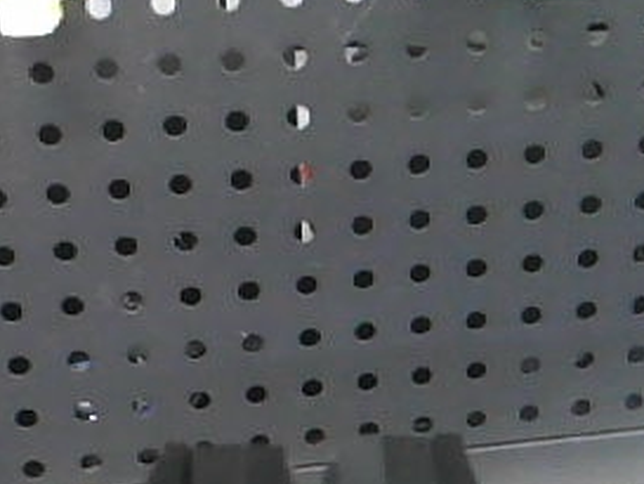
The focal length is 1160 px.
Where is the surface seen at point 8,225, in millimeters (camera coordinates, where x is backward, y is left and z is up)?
(-303, 82, 4)

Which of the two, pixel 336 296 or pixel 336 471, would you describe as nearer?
pixel 336 471

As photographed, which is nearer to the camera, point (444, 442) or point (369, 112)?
point (444, 442)

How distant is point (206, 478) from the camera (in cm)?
10.4

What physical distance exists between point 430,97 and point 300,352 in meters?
0.081

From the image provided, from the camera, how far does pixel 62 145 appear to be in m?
0.298

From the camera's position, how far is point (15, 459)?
0.328 metres

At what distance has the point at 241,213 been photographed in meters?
0.312

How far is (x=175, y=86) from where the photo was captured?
0.974 feet

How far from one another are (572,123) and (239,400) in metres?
0.120

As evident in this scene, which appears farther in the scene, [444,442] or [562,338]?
[562,338]

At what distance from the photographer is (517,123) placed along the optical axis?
31.3cm

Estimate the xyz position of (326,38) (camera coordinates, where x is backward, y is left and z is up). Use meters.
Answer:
(-0.298, -0.001, 0.052)

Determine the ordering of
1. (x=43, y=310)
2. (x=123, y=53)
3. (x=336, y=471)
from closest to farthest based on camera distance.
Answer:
(x=336, y=471)
(x=123, y=53)
(x=43, y=310)

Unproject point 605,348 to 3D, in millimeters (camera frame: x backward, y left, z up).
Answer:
(-342, -82, -31)

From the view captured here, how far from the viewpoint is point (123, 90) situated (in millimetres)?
295

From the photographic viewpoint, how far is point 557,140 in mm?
316

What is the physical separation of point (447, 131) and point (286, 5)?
0.055 meters

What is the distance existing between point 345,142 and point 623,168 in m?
0.078

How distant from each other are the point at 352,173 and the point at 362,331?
0.157ft

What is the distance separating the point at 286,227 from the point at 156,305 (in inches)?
1.64

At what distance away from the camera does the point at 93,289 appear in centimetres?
31.4

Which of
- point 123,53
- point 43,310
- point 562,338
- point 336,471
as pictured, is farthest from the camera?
point 562,338
